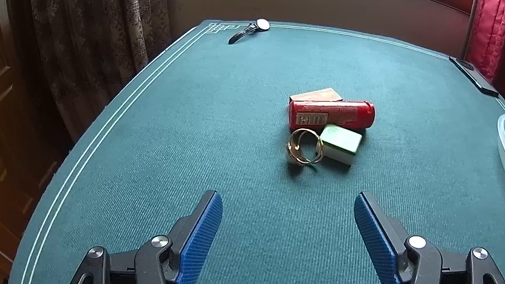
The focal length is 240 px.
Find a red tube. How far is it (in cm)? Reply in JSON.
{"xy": [332, 114], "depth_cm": 23.7}
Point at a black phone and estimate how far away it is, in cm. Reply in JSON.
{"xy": [477, 79], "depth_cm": 41.4}
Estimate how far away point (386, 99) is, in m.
0.314
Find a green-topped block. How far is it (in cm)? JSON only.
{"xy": [340, 144], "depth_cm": 21.9}
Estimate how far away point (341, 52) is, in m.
0.423
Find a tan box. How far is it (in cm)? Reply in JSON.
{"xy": [317, 94], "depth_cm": 28.6}
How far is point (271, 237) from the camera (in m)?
0.170
